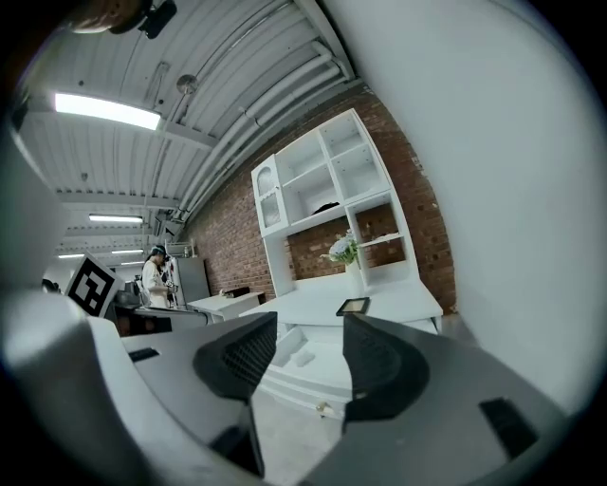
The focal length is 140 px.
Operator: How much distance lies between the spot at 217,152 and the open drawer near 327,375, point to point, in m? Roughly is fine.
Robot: Roughly 2.2 metres.
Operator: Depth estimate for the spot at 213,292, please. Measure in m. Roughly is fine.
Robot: Somewhere near 2.4 metres.
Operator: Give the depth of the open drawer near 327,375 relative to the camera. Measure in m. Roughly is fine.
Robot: 0.3 metres or so.
